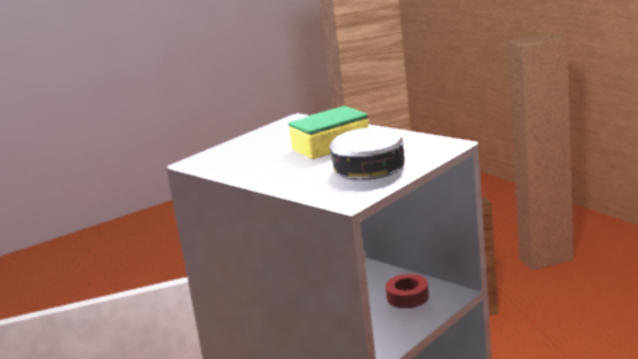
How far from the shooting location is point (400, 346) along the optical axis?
962 mm

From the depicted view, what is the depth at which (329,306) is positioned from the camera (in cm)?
91.1

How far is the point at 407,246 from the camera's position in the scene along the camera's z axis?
1.115 metres

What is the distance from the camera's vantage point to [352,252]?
854mm

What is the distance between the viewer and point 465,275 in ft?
3.480

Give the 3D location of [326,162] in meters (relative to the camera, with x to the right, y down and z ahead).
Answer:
(0.009, -0.020, 0.988)

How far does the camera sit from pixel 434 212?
105.9 centimetres

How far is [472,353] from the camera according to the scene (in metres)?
1.101

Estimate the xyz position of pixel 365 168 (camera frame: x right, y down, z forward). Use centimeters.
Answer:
(5.2, -1.2, 91.1)

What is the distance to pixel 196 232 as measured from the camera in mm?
1045

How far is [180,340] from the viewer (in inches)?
69.65
